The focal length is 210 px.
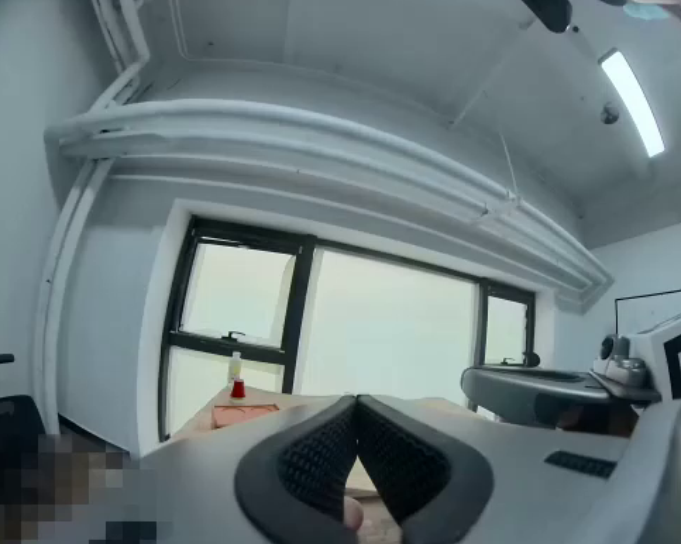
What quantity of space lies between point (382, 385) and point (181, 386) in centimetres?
150.4

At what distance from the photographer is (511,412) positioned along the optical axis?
9.2cm

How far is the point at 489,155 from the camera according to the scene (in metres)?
1.706

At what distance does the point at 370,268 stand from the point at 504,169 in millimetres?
1702

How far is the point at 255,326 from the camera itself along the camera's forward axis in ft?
4.660

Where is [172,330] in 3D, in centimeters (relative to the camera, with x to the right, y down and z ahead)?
(-116.5, 37.6, 122.6)

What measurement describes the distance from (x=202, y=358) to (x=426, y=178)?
183.3 cm

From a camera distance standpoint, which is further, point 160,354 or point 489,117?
point 489,117

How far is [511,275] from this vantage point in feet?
5.395

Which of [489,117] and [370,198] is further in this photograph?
[489,117]

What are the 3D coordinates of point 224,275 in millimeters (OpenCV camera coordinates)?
(-837, 13, 1448)

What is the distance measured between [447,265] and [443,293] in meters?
0.259

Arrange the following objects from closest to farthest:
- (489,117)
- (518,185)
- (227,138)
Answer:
(227,138) < (489,117) < (518,185)

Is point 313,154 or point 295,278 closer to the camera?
point 313,154

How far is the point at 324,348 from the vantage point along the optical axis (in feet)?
4.804

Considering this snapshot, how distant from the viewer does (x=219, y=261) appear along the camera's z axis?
1460mm

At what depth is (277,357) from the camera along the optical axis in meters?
1.330

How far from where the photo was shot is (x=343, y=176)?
3.803 feet

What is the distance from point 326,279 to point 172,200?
3.871 ft

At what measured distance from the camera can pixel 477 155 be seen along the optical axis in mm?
1651

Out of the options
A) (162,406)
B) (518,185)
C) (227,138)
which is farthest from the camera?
(518,185)

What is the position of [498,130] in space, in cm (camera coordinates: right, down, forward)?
(152.5, -145.0, 162.8)

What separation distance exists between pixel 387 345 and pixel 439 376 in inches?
23.32
